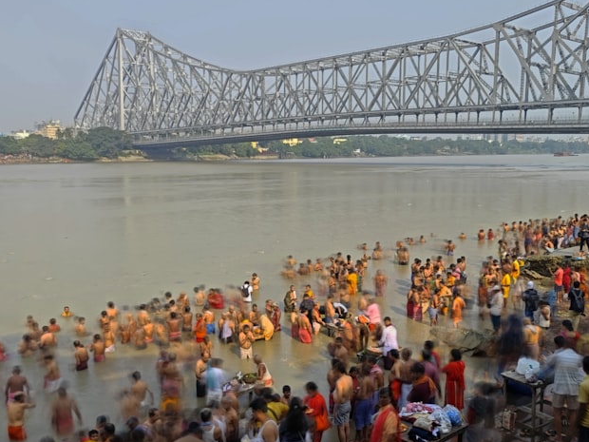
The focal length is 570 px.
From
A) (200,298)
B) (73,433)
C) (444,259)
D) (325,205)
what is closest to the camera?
(73,433)

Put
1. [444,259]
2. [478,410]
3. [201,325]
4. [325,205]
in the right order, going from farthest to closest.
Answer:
[325,205]
[444,259]
[201,325]
[478,410]

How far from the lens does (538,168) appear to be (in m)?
76.4

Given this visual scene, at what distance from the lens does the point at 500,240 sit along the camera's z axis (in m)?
18.8

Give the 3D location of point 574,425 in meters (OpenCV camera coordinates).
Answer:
(2.39, 1.74, 4.88)

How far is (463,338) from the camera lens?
8994mm

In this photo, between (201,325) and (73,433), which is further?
(201,325)

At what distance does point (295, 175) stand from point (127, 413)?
5597cm

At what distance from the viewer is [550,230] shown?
19125mm

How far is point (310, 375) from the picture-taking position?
27.7 feet

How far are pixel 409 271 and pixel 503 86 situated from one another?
66.3 meters

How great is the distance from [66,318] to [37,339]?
203cm

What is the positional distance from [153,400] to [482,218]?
21.8 metres

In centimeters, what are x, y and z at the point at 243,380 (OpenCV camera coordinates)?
(-67, 211, 751)

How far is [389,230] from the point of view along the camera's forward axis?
23196 mm

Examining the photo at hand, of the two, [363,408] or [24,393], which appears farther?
[24,393]

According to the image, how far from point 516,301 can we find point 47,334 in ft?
29.1

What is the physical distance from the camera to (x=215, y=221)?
1032 inches

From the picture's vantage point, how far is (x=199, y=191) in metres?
42.3

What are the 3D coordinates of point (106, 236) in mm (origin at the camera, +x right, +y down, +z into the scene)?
(-7454, 601, 22518)

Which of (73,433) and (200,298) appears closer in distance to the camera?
(73,433)

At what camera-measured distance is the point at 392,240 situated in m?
20.8

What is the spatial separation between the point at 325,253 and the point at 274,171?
173 feet
